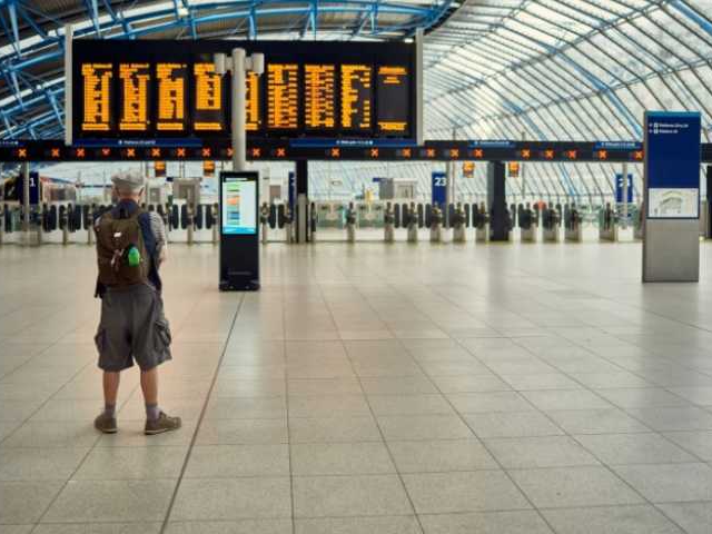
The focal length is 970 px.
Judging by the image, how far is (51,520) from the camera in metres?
4.07

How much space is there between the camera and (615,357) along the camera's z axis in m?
8.27

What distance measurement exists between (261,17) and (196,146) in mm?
17110

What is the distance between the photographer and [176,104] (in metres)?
17.6

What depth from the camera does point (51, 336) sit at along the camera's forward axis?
9614mm

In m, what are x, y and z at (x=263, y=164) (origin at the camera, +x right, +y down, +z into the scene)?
(-5.77, -6.39, 60.03)

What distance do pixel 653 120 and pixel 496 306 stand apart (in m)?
5.27

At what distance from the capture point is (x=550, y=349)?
8724 mm

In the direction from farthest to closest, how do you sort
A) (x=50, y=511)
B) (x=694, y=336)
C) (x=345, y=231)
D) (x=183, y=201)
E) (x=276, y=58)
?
1. (x=183, y=201)
2. (x=345, y=231)
3. (x=276, y=58)
4. (x=694, y=336)
5. (x=50, y=511)

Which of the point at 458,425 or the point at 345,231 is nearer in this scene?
the point at 458,425

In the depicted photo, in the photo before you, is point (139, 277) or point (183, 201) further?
point (183, 201)

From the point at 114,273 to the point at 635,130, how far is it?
38712 mm

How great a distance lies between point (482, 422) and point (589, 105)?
135 feet

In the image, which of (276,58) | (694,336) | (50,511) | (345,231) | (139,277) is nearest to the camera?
(50,511)

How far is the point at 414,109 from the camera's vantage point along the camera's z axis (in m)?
18.1

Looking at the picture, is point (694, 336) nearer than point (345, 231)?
Yes

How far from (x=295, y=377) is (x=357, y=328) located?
2869mm

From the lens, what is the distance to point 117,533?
3901 mm

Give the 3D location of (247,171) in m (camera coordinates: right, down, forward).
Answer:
(-1.63, -1.43, 14.53)

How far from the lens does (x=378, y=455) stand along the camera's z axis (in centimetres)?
510

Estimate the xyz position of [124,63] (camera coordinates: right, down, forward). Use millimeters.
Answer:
(-4226, -3699, 17577)

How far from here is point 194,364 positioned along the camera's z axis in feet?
26.2

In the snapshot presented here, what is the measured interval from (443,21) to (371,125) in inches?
956
